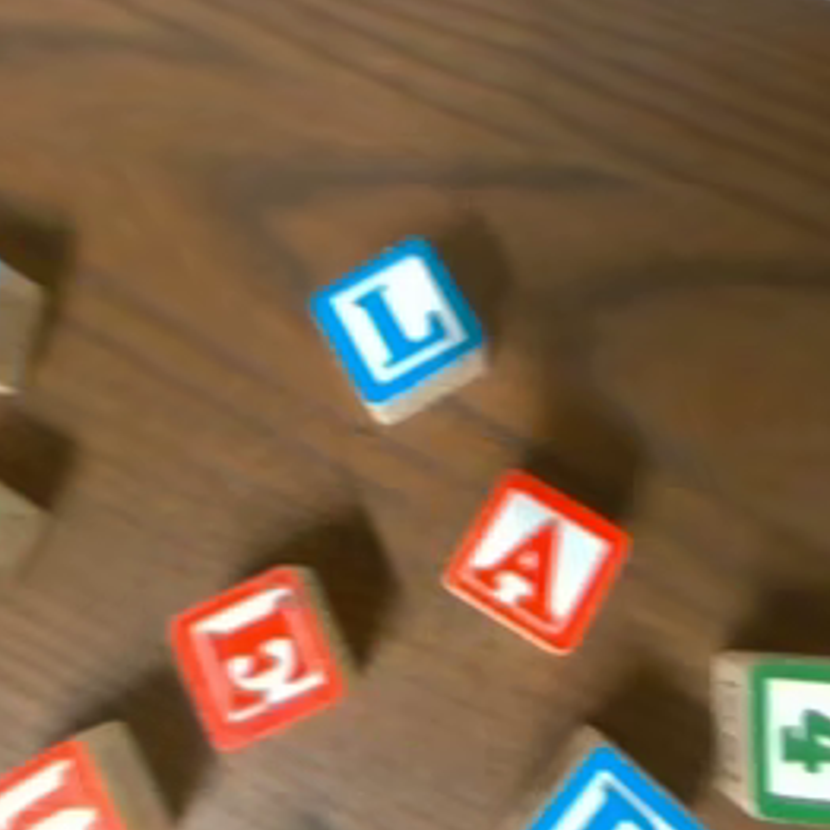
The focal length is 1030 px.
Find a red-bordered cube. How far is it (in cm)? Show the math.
Pixel: (543, 549)
Edges: (474, 522), (601, 600)
Size in pixels = sqrt((601 - 474)^2 + (600 - 522)^2) = 149 px
Actual size: about 3.0 cm
Depth = focal length * actual size / size in pixels = 1030 * 3.0 / 149 = 20.7 cm
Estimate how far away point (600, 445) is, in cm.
24.8
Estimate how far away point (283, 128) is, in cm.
28.0
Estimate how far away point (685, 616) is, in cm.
23.7
